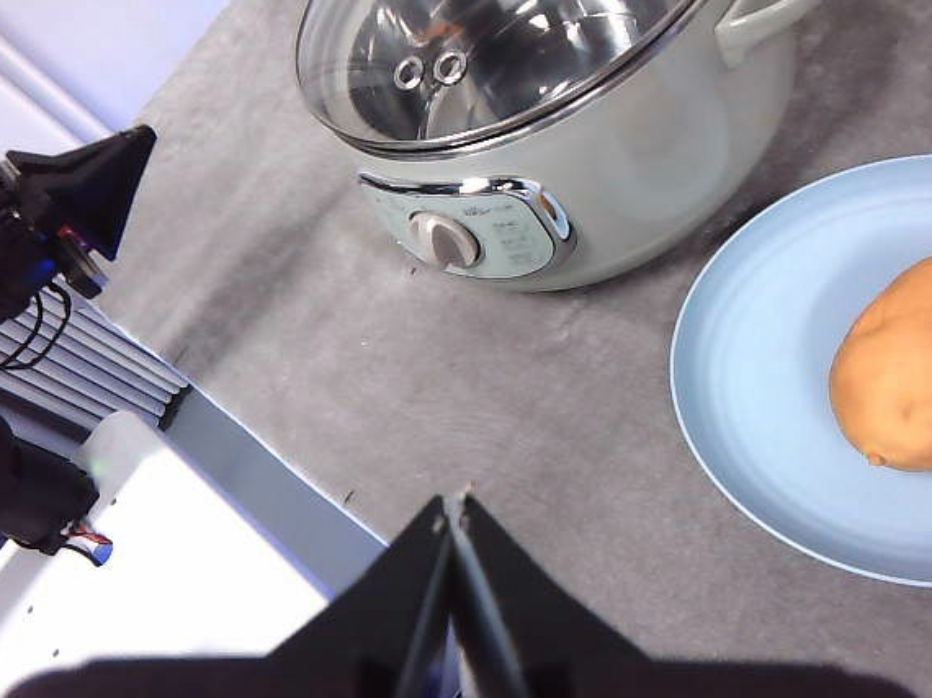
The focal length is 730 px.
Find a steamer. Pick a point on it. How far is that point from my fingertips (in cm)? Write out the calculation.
Where the fingertips would meet: pixel (452, 514), depth ≈ 13.4 cm
Steamer: pixel (571, 162), depth ≈ 32.7 cm
Forward = object depth - fingertip depth = 32.7 - 13.4 = 19.3 cm
Right of the fingertips ≈ 5.3 cm
Down from the fingertips ≈ -11.9 cm
Distance = sqrt(forward^2 + right^2 + down^2) = sqrt(19.3^2 + 5.3^2 + (-11.9)^2) = 23.3 cm
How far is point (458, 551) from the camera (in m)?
0.110
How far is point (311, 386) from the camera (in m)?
0.495
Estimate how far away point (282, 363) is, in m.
0.518
